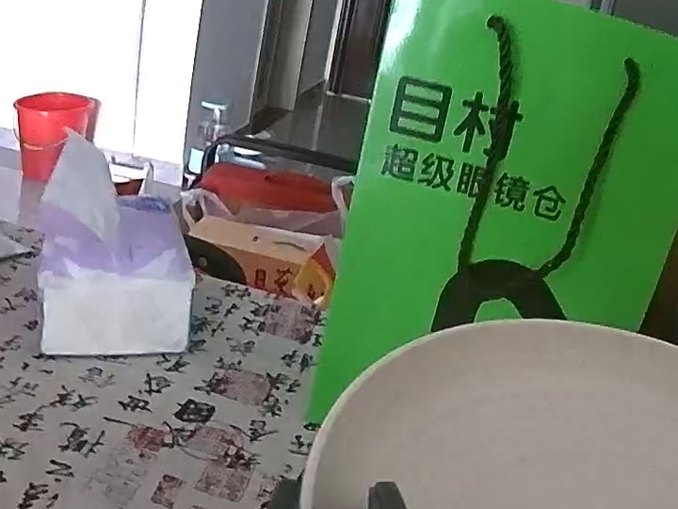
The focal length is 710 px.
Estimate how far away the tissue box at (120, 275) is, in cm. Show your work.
True size ≈ 10.6 cm
Edges: (38, 279), (193, 273)
Apparent size = √((193 − 38)² + (279 − 273)²) = 155 px
Depth = focal length × true size ÷ apparent size = 710 × 10.6 ÷ 155 = 48.6 cm
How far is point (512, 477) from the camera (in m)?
0.217
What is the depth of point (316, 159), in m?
1.521
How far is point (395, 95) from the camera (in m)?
0.361
